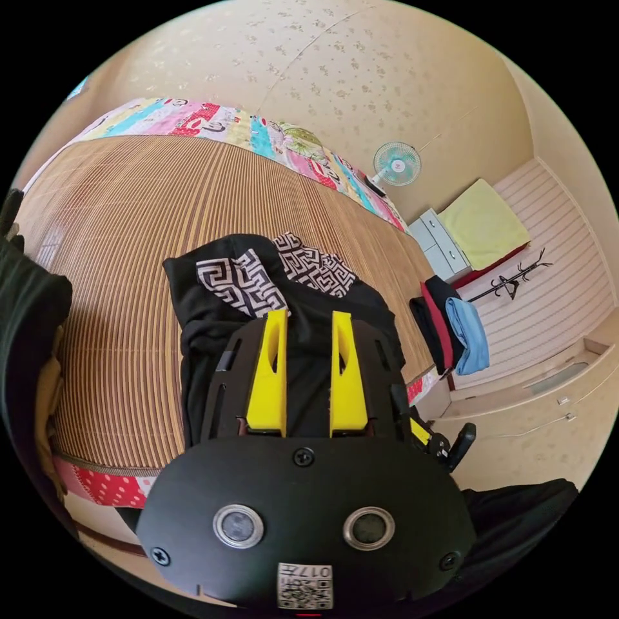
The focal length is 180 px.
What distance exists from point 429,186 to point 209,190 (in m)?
2.471

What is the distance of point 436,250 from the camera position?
1.904 metres

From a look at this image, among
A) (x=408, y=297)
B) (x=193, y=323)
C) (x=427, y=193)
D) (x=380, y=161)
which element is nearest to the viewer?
(x=193, y=323)

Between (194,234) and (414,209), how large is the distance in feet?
8.646

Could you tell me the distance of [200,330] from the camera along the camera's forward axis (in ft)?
0.660

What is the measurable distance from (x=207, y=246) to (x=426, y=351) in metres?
0.774

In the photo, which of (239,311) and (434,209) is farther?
(434,209)

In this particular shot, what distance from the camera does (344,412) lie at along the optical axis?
0.214 feet

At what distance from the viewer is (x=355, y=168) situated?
4.548ft

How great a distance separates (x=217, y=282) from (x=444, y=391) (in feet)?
10.185

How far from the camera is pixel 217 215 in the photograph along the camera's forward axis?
13.11 inches

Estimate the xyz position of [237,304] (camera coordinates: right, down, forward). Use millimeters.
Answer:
(-104, -15, 243)

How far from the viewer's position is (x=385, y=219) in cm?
106.8

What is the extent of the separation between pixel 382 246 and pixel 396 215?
0.815 meters

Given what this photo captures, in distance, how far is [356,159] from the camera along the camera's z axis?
4.293ft

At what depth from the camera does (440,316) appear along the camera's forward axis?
2.182 ft

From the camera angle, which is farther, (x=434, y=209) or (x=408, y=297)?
(x=434, y=209)

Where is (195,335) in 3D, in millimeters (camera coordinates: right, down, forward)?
(-145, 25, 200)

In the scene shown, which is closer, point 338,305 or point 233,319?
point 233,319

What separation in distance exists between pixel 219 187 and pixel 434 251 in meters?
2.436

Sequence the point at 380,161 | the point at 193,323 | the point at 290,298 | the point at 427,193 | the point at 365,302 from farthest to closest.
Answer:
the point at 427,193 → the point at 380,161 → the point at 365,302 → the point at 290,298 → the point at 193,323

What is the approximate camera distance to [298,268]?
37.1 cm

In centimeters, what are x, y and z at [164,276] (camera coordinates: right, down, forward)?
(-23.2, -6.0, 22.6)
